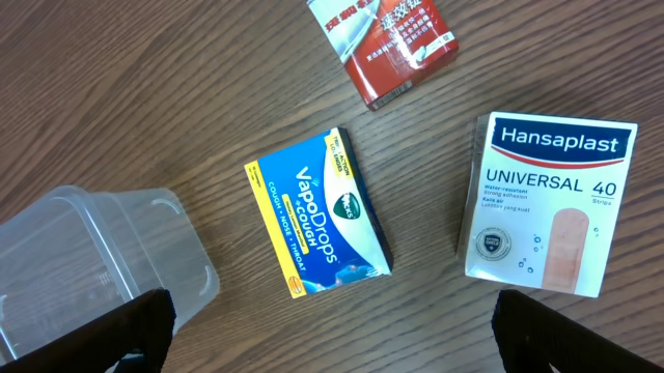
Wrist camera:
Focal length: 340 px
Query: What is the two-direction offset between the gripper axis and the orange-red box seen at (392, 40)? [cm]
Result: 4.1 cm to the right / 6.6 cm up.
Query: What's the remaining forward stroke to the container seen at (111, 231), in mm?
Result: 116 mm.
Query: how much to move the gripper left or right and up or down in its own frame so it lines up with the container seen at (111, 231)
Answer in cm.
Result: 14.5 cm to the left / 4.9 cm down.
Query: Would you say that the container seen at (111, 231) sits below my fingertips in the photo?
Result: No.
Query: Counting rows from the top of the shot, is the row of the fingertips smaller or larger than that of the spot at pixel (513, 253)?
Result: Larger.
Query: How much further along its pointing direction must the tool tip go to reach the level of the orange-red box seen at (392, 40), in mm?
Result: 170 mm.
